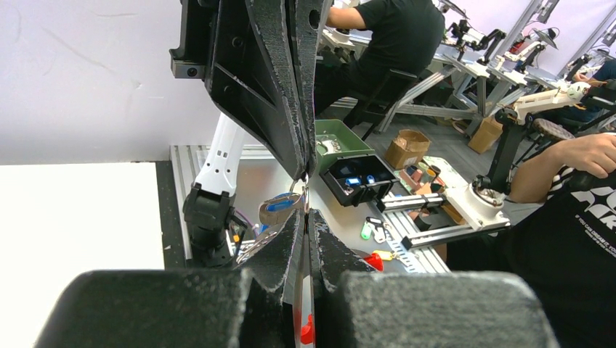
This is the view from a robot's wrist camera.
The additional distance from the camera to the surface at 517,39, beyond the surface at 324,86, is 0.82 meters.
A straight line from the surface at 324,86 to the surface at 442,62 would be 1.36 meters long.
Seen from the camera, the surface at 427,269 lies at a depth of 0.75 meters.
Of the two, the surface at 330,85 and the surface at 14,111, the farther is the surface at 330,85.
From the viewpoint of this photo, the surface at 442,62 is 2.89 meters away.
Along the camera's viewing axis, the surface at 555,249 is 0.79 meters out.
